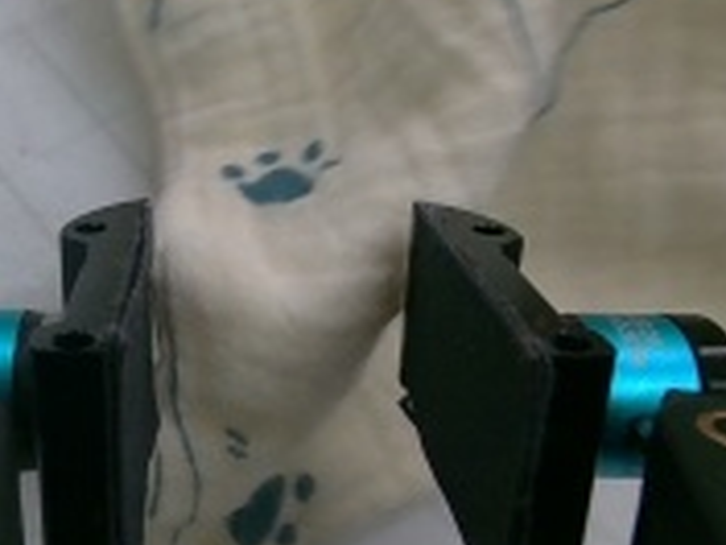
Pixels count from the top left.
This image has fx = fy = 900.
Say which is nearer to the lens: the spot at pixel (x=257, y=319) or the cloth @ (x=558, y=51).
The spot at pixel (x=257, y=319).
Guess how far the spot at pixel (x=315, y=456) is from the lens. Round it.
11 cm.
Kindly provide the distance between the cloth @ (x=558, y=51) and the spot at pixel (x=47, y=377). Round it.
9 cm.
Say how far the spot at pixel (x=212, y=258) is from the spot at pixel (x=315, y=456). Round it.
3 cm.
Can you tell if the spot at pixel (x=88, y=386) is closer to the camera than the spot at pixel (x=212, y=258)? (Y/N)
Y.
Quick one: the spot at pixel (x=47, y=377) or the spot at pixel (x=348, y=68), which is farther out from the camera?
The spot at pixel (x=348, y=68).
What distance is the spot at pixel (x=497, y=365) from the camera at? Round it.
8 cm.
